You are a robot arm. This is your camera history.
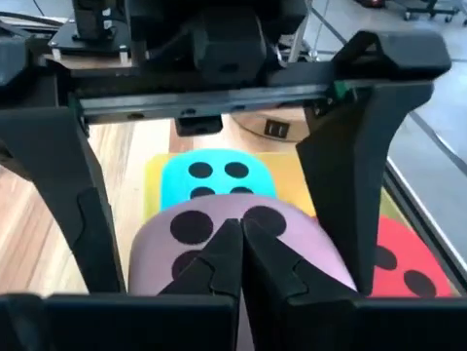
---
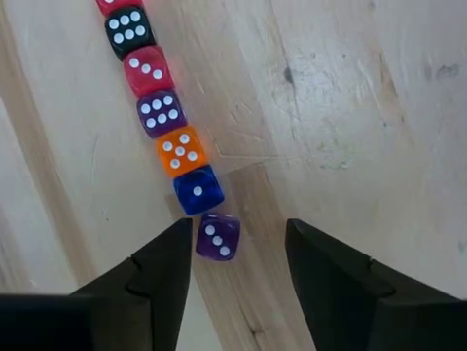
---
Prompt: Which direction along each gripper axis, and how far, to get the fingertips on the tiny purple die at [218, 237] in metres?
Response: 0.008m to the left; 0.001m down; 0.003m back.

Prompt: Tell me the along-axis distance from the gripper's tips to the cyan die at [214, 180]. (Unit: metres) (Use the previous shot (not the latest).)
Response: 0.102m.

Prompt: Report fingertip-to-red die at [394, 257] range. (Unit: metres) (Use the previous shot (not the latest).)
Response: 0.122m.

